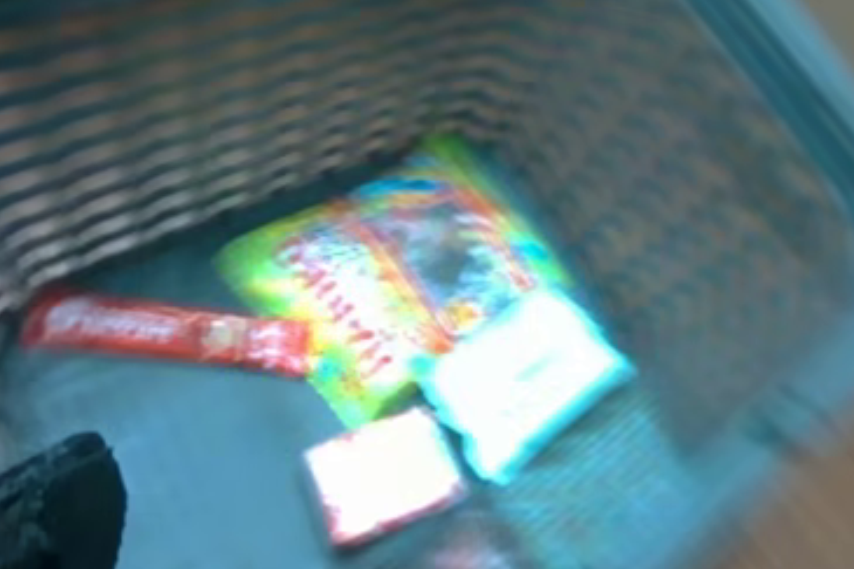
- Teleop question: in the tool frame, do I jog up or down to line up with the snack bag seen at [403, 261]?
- For pointing at the snack bag seen at [403, 261], the required vertical shift in the tool frame is down.
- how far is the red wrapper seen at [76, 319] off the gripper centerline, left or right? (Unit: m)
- Roughly 0.245 metres to the left for the red wrapper seen at [76, 319].
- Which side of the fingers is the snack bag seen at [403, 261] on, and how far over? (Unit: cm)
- 7.0 centimetres to the left, roughly.
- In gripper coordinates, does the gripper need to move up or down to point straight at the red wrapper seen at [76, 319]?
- In the gripper frame, the vertical direction toward the red wrapper seen at [76, 319] is down.
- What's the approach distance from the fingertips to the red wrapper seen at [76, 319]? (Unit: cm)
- 28.1 centimetres ahead.
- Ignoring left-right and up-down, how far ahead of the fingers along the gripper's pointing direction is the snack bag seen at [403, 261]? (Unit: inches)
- I'd say 14.0 inches.
